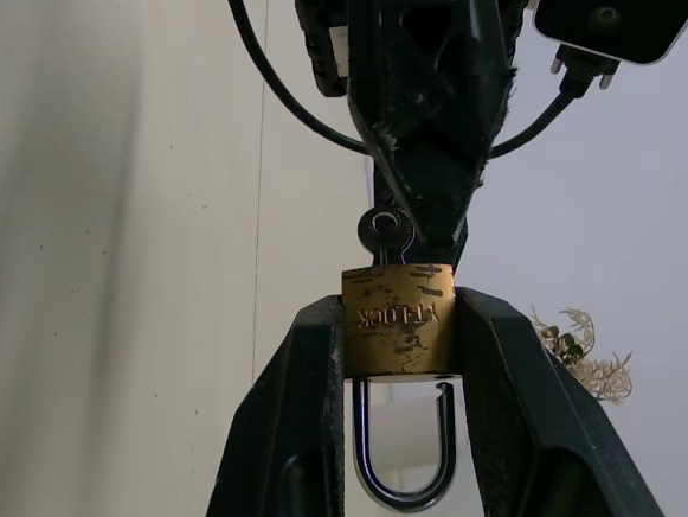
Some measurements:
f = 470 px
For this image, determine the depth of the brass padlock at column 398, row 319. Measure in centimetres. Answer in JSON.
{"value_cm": 9.1}

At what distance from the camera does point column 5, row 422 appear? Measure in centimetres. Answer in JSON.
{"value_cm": 13.9}

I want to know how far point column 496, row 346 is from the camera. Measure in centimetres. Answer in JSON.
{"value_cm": 7.1}

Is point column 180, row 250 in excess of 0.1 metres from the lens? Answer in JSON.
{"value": true}

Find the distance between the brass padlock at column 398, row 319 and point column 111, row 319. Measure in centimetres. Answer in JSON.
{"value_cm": 14.6}

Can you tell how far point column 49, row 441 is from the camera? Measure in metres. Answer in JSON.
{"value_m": 0.152}

